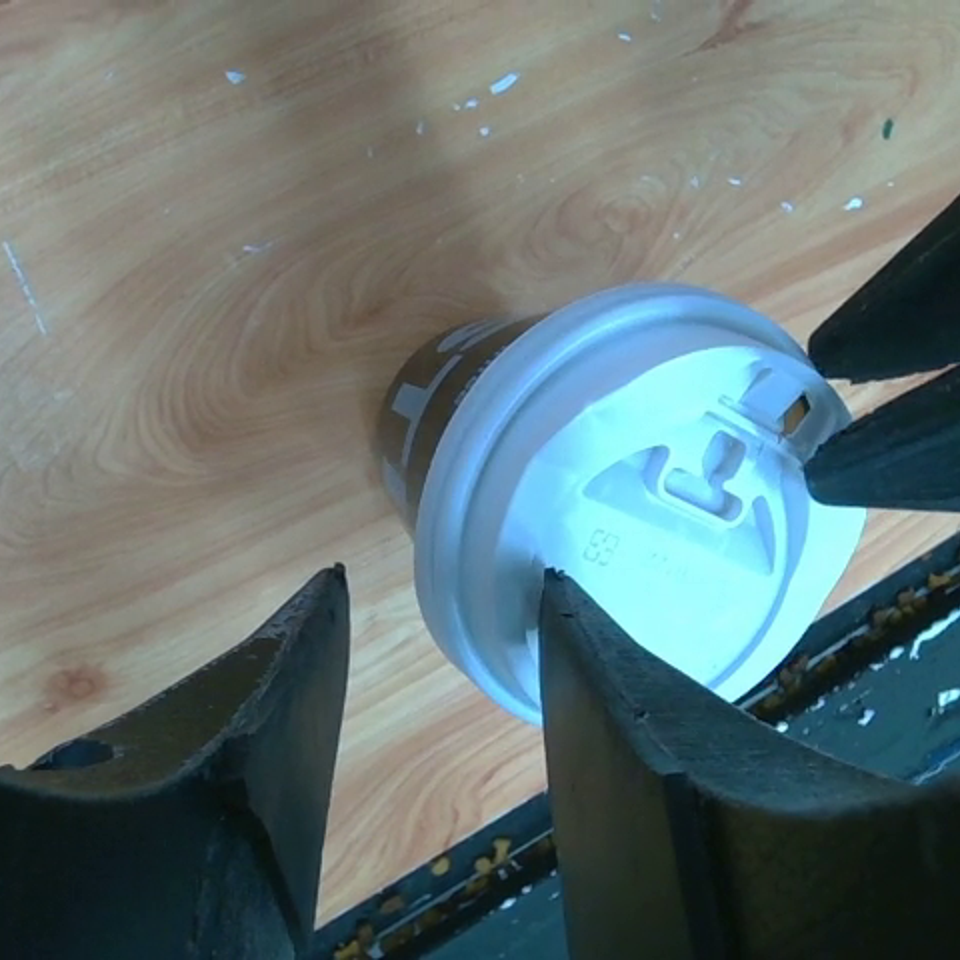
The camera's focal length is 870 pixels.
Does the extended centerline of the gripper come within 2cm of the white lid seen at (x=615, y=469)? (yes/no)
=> no
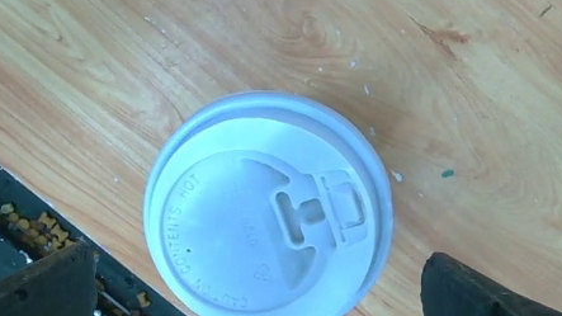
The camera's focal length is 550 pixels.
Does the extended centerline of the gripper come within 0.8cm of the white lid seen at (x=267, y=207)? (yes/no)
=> no
